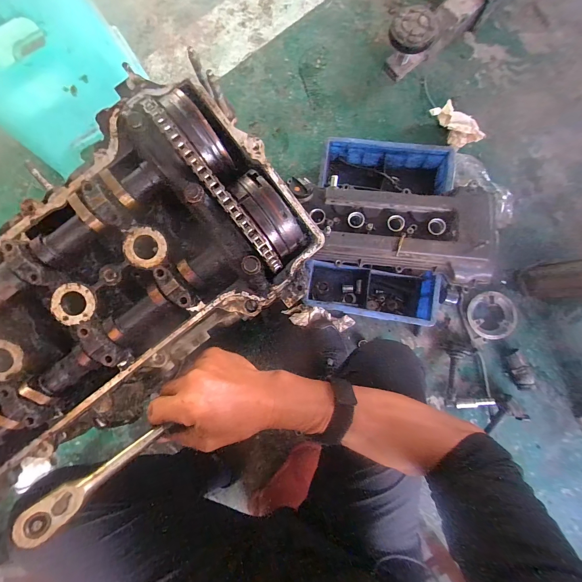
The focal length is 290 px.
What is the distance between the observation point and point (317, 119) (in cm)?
86.5

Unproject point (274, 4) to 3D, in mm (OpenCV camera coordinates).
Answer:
(-53, -920, 941)

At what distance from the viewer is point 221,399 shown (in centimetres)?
27.0

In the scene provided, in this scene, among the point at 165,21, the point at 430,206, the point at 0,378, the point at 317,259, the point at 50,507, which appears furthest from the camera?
the point at 165,21

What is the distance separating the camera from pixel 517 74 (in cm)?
80.4

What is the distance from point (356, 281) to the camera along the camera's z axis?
2.468ft

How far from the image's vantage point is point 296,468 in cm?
70.3

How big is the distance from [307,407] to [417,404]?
0.12 m

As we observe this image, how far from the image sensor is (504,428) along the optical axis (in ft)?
2.42

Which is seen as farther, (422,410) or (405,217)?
(405,217)

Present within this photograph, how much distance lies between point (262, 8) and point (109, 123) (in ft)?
3.25

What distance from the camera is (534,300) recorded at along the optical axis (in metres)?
0.69

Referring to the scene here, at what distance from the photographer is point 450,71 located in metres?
0.83

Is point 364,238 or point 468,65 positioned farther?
point 468,65

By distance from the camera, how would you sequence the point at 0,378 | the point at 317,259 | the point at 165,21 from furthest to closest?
the point at 165,21
the point at 317,259
the point at 0,378

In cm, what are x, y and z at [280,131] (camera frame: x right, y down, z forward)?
(-3.3, -50.1, 91.8)

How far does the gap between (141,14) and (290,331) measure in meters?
1.23

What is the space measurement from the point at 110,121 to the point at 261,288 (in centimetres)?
21.2

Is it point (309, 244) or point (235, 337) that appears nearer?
point (309, 244)

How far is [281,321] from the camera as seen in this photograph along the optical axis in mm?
778

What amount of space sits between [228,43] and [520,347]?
1211mm

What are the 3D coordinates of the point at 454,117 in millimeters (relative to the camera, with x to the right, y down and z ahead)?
(418, -444, 750)

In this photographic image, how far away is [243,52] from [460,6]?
0.60 m
